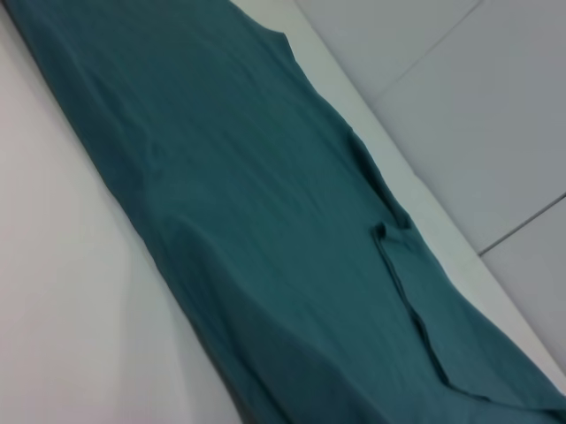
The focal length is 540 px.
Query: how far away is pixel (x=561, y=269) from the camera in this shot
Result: 87.2 centimeters.
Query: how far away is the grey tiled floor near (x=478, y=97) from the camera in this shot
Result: 99.8 centimeters.
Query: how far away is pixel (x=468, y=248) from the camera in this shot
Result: 92.3 centimeters.
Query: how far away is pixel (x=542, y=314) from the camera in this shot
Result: 87.9 centimeters.
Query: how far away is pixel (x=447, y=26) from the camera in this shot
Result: 105.5 centimeters.
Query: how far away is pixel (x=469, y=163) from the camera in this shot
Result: 98.8 centimeters.
